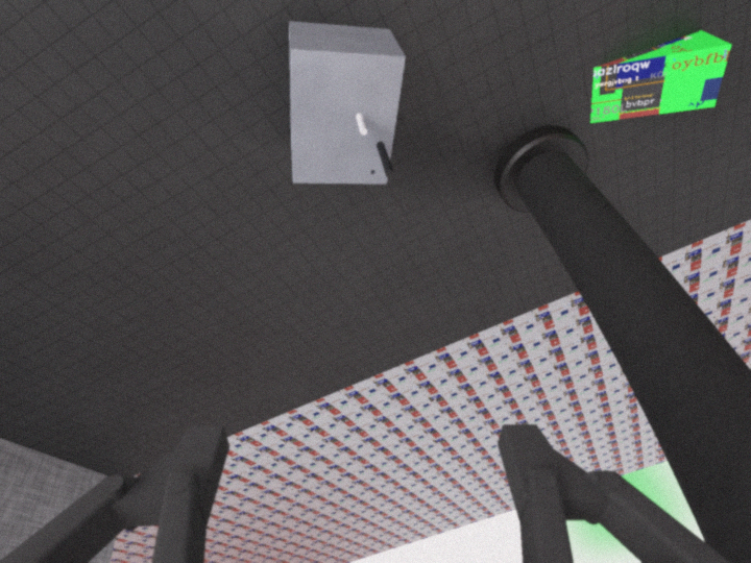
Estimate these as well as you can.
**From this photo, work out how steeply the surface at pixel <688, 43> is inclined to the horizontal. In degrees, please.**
90

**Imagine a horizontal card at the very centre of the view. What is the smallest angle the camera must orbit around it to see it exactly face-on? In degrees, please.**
45

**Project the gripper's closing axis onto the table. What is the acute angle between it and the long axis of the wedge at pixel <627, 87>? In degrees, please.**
17

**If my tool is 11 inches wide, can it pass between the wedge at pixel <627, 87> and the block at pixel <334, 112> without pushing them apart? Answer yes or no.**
No

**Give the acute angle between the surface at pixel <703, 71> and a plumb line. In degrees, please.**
68

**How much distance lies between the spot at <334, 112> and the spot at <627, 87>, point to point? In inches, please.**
11

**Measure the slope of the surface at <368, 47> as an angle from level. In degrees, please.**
90

